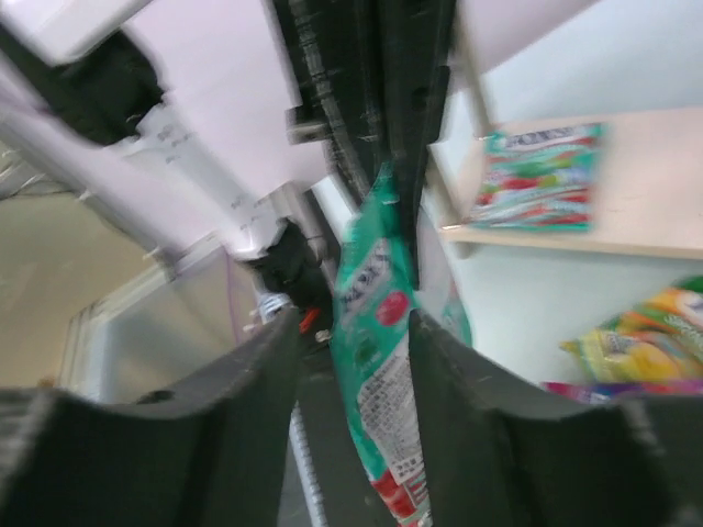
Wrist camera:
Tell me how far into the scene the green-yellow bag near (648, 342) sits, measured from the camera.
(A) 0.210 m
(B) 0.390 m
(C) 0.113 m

B

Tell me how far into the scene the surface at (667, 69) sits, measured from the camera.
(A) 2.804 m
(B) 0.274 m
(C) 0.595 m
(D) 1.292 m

C

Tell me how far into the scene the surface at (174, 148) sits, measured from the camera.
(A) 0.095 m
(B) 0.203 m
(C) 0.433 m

C

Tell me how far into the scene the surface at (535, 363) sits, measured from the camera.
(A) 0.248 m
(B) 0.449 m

B

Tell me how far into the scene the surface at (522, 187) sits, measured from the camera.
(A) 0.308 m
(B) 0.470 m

B

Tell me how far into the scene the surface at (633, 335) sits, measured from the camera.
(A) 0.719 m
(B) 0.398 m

B

